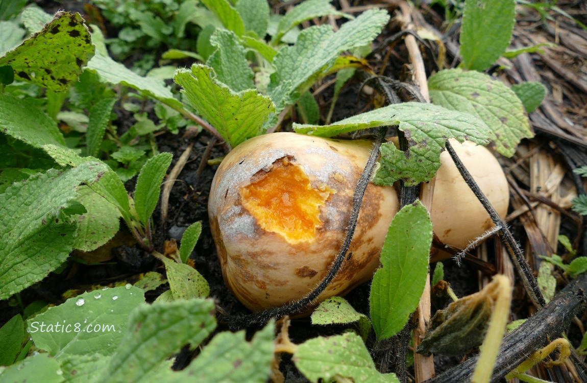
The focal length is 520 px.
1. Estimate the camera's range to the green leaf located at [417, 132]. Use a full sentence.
Judging by eye, the green leaf located at [417, 132] is 348 mm from the camera.
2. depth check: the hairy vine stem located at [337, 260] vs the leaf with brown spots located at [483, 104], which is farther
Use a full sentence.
Given the hairy vine stem located at [337, 260] and the leaf with brown spots located at [483, 104], the farther one from the lens is the leaf with brown spots.
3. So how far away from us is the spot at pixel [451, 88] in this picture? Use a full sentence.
The estimated depth of the spot at pixel [451, 88] from the camera is 455 mm.
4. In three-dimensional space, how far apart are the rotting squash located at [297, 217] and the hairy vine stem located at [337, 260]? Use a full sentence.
Measured in 3D, the distance from the rotting squash located at [297, 217] to the hairy vine stem located at [337, 260] is 38 mm.
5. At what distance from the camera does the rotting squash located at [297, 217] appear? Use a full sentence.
The depth of the rotting squash located at [297, 217] is 340 mm.
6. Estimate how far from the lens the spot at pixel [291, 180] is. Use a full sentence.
The estimated depth of the spot at pixel [291, 180] from the camera is 345 mm.
